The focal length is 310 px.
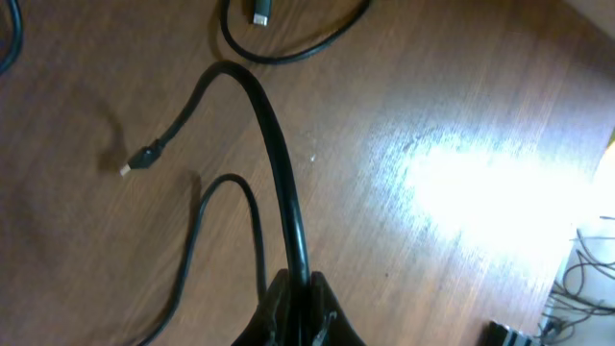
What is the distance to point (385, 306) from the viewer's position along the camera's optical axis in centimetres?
30.4

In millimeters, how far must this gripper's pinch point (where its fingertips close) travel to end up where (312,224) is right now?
195

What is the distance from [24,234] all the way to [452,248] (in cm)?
37.7

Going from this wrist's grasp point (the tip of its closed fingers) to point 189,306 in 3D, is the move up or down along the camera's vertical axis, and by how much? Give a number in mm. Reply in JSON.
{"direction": "down", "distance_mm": 79}

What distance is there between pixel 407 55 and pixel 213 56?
0.616ft

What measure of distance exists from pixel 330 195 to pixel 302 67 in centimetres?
12.1

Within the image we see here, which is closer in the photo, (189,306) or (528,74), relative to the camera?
(189,306)

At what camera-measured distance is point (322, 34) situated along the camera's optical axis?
28.5 cm

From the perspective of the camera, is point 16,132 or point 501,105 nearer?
point 16,132

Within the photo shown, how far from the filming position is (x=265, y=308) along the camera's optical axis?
6.8 centimetres

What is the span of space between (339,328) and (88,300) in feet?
0.883

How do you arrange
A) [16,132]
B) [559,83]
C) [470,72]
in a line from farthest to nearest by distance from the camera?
1. [559,83]
2. [470,72]
3. [16,132]

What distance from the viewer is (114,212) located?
25.0 cm

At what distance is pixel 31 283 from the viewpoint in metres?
0.238

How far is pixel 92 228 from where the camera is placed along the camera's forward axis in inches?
9.70

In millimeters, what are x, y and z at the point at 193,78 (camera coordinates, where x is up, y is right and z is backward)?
(78, -92, -258)

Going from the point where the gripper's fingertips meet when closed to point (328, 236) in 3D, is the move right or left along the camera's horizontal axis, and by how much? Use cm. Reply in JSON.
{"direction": "right", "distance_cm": 2.2}

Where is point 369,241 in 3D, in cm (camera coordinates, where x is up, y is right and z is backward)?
(-6.8, 6.3, -30.3)

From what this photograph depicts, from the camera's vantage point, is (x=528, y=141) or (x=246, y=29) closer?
(x=246, y=29)

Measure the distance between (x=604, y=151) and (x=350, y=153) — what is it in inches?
12.34

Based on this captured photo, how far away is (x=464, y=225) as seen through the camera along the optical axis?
0.321 metres

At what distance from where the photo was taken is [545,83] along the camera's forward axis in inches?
13.33

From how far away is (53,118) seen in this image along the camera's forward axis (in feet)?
0.780

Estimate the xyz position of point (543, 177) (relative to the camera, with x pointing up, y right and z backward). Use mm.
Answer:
(-6, 263, -340)

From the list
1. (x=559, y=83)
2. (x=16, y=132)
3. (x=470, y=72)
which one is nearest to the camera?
(x=16, y=132)

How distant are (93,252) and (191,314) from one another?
94 mm

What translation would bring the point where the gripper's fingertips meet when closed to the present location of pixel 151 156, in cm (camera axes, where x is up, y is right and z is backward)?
(4.7, -11.6, -14.2)
